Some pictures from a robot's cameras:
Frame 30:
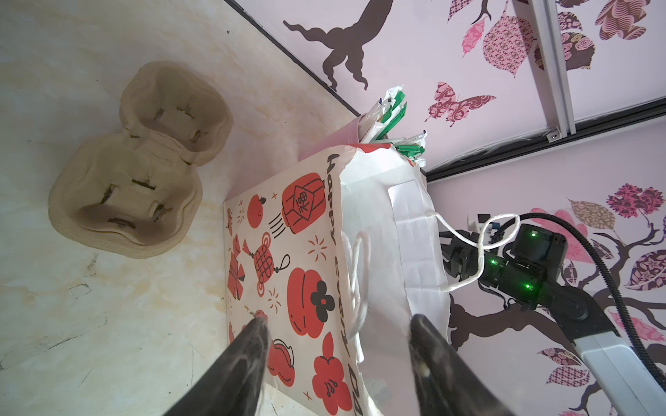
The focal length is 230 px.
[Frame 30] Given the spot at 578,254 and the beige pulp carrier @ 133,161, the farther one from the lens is the spot at 578,254.
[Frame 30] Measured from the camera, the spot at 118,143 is 0.231 meters away.
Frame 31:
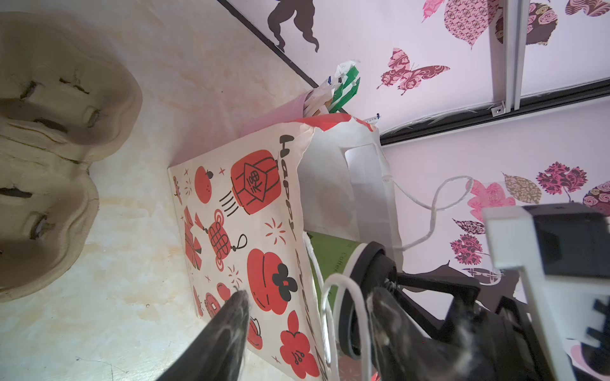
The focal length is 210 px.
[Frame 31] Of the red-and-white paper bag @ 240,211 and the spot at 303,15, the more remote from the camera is the spot at 303,15.
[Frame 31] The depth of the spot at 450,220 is 0.709 meters.
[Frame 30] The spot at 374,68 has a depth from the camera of 0.596 meters.
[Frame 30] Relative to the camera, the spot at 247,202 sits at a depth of 0.290 meters.
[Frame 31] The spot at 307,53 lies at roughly 0.549 meters from the camera.
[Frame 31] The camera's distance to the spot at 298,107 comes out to 0.302 meters.
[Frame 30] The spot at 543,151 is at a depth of 0.736 meters.
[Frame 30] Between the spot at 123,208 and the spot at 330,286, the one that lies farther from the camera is the spot at 123,208.
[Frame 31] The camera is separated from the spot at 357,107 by 0.754 meters.
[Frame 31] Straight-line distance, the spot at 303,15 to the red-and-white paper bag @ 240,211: 0.453 meters.
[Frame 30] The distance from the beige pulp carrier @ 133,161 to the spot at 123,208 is 0.049 meters.
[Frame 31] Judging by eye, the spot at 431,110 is 0.758 meters from the camera.
